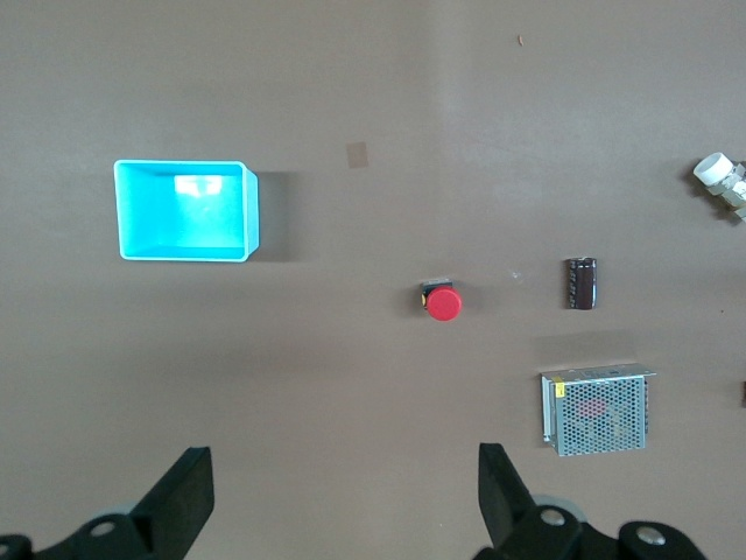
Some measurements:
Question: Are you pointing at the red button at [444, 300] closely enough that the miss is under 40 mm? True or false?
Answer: False

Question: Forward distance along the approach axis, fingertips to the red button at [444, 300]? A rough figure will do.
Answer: I'd say 34 cm.

